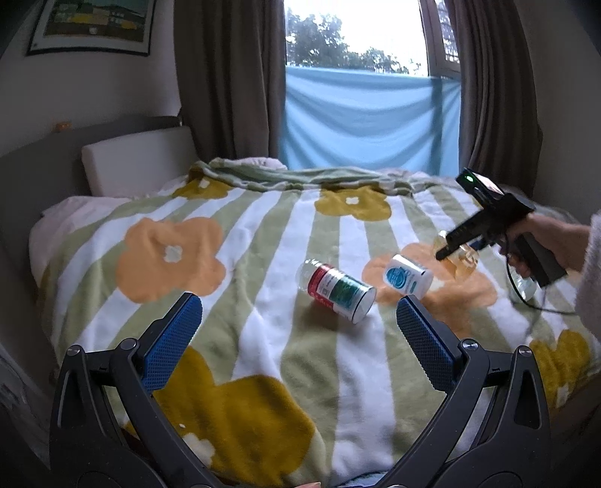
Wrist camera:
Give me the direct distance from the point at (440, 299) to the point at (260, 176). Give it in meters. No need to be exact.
0.67 m
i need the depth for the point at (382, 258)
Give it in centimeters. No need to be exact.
49 cm
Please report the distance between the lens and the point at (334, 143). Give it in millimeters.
1184 mm
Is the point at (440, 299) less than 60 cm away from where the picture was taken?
yes
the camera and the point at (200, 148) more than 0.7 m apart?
yes
